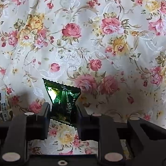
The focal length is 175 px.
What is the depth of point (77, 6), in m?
0.237
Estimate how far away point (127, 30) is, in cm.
22.7
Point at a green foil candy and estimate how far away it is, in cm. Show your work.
Position in the image: (63, 100)
Endpoints: (56, 120), (62, 84)
Apparent size = sqrt((62 - 56)^2 + (120 - 84)^2) = 36 px
Real size: about 3.1 cm
Depth = focal length * real size / apparent size = 175 * 3.1 / 36 = 15.1 cm
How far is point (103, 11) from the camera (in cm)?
23.8
